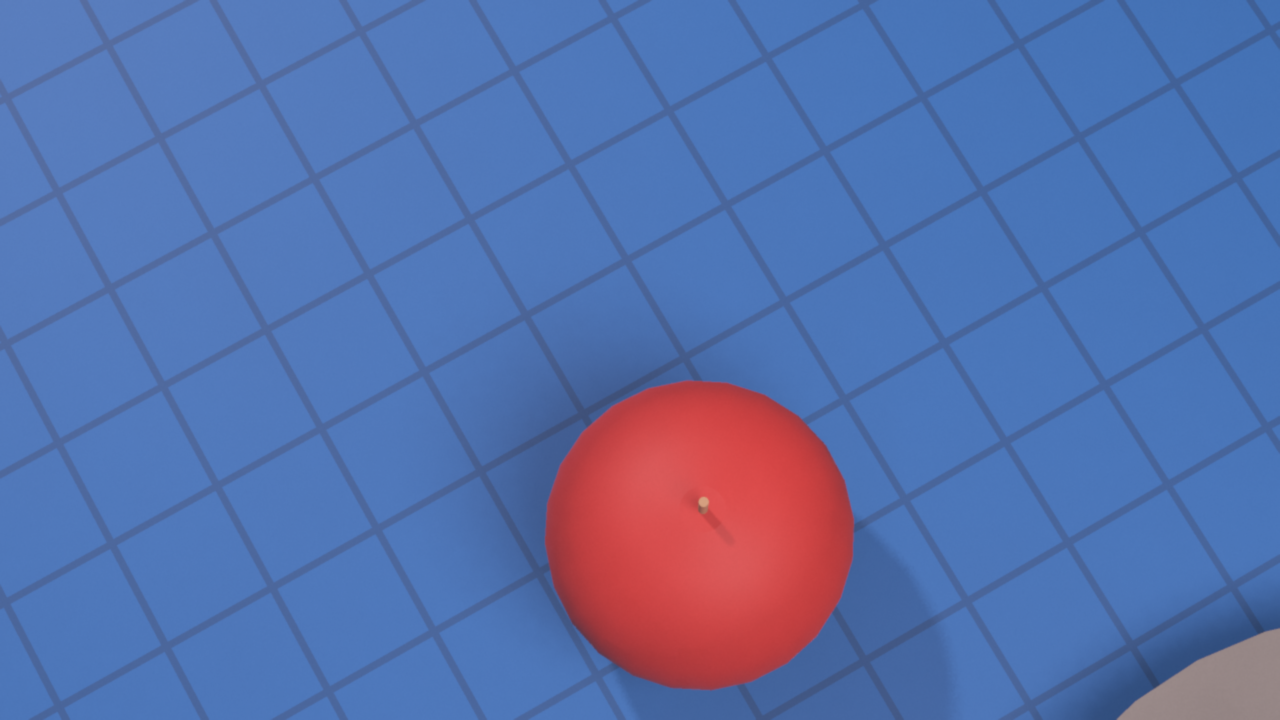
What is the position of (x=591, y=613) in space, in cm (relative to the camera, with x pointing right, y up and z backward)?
(-1.2, -6.5, -64.5)

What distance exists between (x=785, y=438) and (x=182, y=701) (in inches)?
7.35

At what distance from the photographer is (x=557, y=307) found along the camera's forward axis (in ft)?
2.37

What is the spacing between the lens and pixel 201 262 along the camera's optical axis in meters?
0.72

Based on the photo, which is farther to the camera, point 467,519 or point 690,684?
point 467,519

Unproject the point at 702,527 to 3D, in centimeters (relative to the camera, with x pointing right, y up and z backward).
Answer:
(1.6, -4.2, -62.9)

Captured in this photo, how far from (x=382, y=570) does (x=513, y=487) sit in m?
0.04

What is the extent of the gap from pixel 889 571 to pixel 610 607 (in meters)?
0.10

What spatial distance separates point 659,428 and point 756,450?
2.6cm

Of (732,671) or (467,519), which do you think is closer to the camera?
(732,671)

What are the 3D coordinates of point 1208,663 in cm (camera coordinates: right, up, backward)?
(15.3, -8.1, -67.2)

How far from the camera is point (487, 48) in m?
0.74

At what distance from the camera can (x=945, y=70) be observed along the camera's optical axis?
0.74 m

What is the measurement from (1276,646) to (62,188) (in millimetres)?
366

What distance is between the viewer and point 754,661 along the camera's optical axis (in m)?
0.64

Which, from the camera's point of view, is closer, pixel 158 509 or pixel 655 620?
pixel 655 620

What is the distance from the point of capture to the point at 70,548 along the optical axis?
70.4 cm

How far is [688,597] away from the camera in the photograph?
0.63 m

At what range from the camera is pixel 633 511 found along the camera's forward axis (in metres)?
0.63

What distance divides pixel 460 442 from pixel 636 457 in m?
0.09

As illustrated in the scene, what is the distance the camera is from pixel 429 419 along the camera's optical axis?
2.339ft
